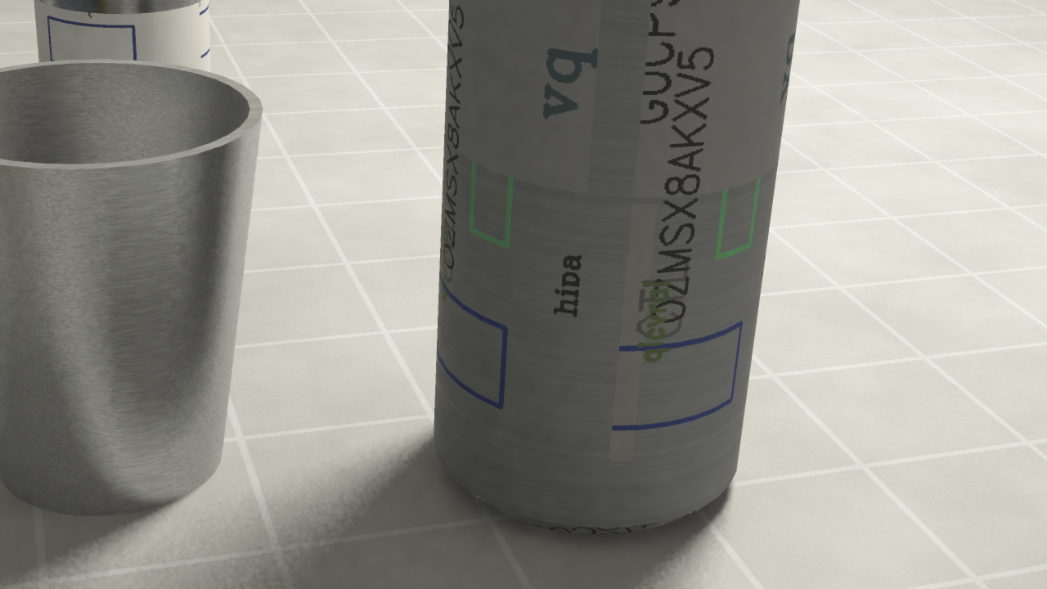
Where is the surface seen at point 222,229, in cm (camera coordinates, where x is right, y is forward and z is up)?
(-6.8, 34.1, 1.5)

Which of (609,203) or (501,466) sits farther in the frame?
(501,466)

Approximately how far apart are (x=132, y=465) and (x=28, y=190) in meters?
0.075

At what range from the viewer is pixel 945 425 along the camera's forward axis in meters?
0.423

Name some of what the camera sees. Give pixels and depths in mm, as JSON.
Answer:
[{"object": "cup", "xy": [119, 278], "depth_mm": 327}]

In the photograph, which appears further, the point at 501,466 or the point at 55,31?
the point at 55,31

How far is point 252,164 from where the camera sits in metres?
0.347

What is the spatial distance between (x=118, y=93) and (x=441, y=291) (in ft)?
0.317

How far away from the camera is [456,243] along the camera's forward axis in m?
0.349

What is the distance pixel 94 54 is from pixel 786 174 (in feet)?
0.880

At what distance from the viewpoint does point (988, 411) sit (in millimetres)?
432

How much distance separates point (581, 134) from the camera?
1.039 ft

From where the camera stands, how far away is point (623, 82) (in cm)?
31.1

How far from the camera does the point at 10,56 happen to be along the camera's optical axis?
0.685m

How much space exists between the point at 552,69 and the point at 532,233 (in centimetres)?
3.7

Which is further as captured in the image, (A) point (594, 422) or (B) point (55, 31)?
(B) point (55, 31)

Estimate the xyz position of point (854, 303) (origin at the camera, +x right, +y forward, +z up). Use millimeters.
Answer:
(107, 493, -3)

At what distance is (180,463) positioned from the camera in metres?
0.363
